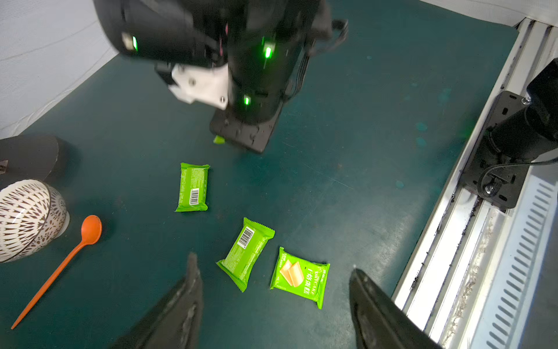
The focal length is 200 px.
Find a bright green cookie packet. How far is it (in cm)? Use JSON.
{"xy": [192, 172], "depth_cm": 33.1}
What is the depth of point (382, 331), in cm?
7.1
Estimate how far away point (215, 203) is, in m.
0.324
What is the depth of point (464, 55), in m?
0.382
